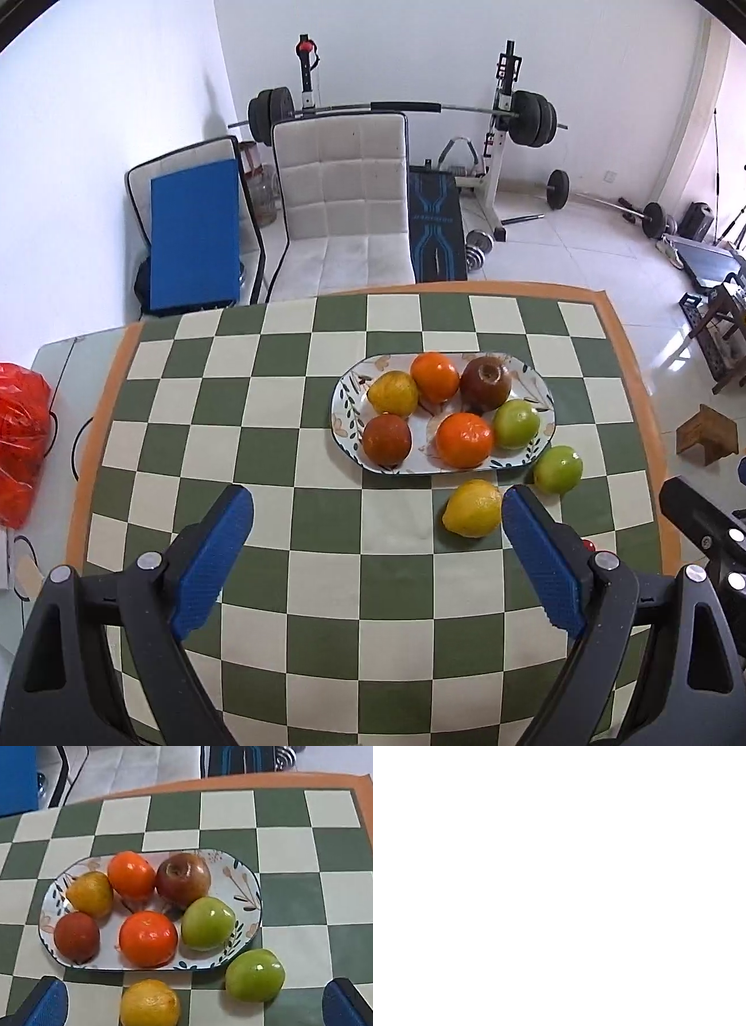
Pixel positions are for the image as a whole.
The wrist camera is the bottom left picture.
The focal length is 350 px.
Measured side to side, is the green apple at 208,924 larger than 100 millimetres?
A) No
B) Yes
A) No
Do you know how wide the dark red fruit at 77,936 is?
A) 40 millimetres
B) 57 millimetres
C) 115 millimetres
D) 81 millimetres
B) 57 millimetres
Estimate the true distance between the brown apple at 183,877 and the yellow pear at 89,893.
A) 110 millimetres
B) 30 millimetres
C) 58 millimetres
A) 110 millimetres
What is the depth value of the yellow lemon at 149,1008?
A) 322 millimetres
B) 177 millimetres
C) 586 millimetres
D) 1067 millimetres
A) 322 millimetres
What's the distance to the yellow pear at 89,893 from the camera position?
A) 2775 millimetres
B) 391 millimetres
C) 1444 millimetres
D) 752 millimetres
B) 391 millimetres
